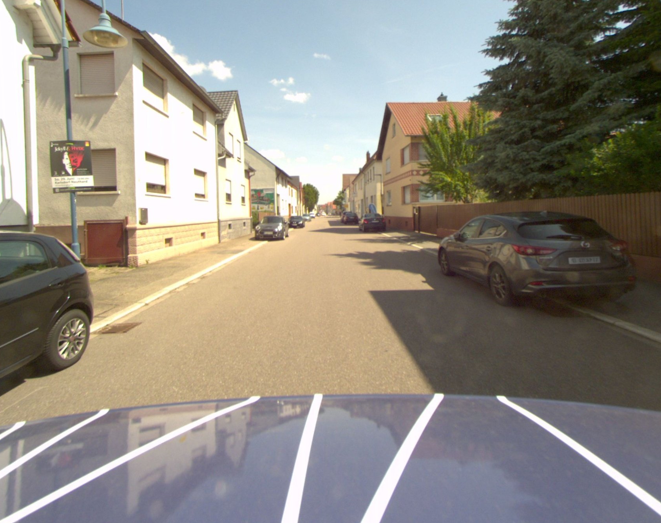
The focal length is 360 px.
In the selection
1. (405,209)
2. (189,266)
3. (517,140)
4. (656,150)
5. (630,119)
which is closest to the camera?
(656,150)

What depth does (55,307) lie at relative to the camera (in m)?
3.54

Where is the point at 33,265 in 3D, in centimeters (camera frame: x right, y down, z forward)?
(-298, 3, 350)

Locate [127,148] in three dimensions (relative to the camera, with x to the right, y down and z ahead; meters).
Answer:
(-5.93, -3.27, 9.87)

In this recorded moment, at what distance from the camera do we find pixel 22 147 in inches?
236

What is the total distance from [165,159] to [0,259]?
9863 mm

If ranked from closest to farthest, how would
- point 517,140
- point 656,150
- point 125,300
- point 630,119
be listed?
point 656,150, point 125,300, point 630,119, point 517,140

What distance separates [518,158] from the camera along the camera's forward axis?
30.0 feet

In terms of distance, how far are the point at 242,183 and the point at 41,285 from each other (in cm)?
2100

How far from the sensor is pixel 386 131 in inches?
1189

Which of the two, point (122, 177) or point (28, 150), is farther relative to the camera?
point (122, 177)

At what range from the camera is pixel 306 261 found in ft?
40.3

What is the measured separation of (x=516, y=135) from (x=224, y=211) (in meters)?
14.5

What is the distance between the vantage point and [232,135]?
69.0ft

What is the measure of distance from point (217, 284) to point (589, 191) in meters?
8.99

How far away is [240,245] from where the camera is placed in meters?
18.5

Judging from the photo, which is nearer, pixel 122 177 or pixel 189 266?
pixel 122 177

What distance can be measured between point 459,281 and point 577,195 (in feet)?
12.7

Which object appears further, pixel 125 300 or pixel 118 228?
pixel 118 228

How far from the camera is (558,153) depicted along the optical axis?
28.7ft

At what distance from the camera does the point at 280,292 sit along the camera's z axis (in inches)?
304

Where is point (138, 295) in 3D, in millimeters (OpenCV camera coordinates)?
(-4104, 699, 7630)

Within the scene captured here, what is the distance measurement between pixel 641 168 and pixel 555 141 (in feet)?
12.5
